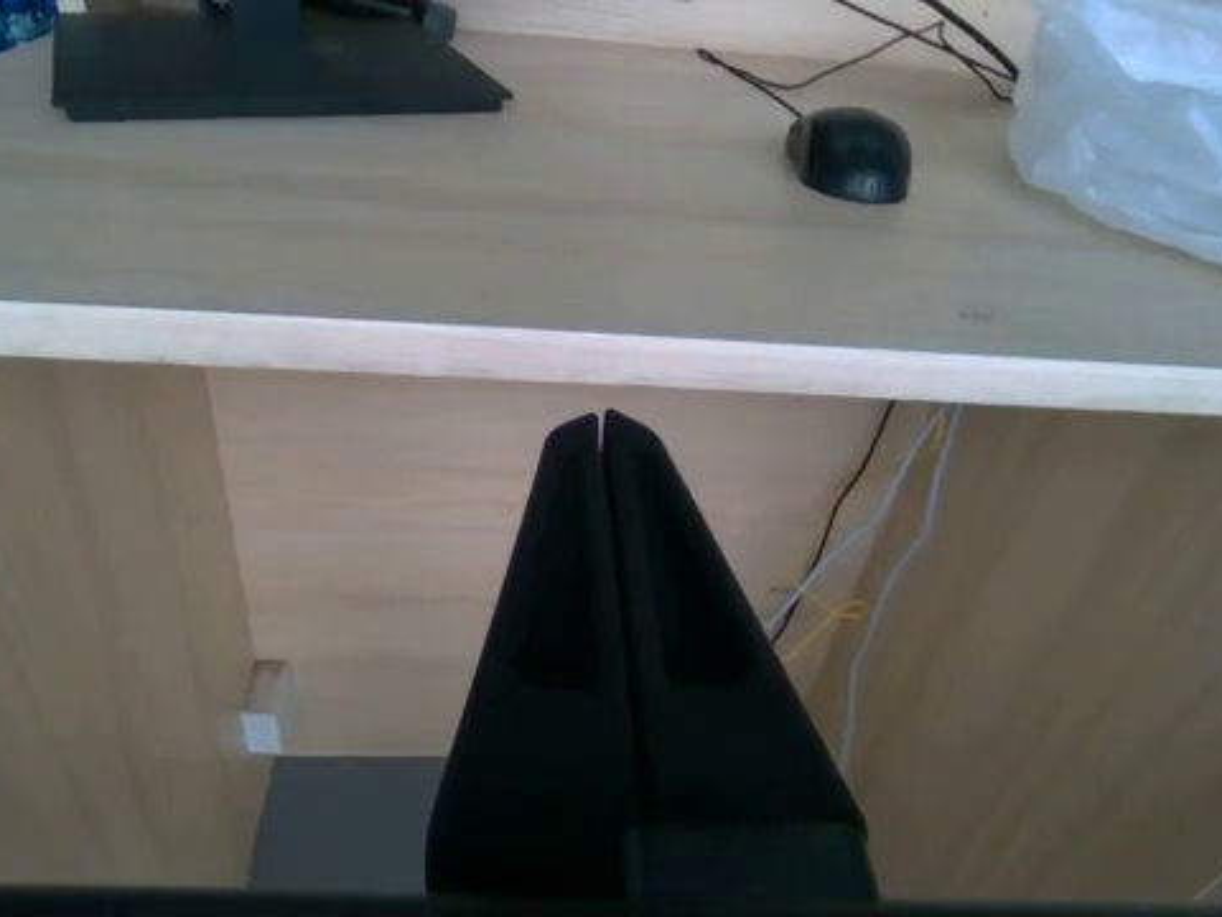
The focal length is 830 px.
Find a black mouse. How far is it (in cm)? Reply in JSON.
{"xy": [843, 141], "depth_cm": 37.9}
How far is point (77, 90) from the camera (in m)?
0.374
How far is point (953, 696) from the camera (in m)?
0.846
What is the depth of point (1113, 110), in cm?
36.9
